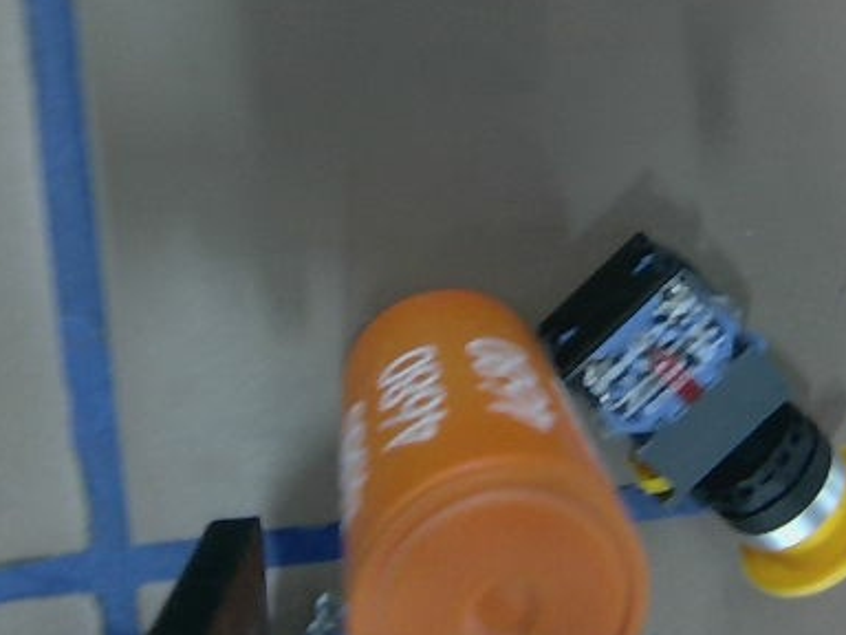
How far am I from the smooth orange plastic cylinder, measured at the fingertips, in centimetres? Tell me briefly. Measured from the fingertips, the smooth orange plastic cylinder is 1.3 cm away.
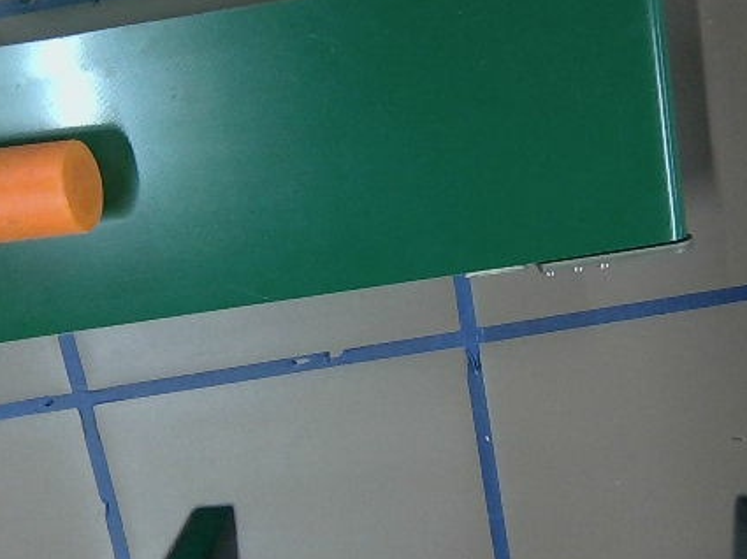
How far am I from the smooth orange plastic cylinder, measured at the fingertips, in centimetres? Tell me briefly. Measured from the fingertips, the smooth orange plastic cylinder is 30.2 cm away.
